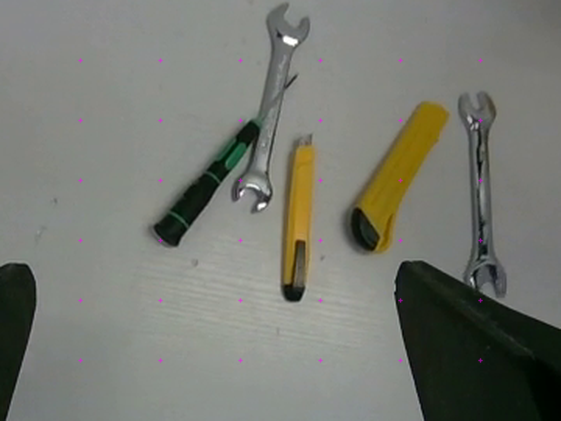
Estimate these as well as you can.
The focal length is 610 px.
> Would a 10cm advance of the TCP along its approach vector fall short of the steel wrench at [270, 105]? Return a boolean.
True
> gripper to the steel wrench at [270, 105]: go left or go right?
Right
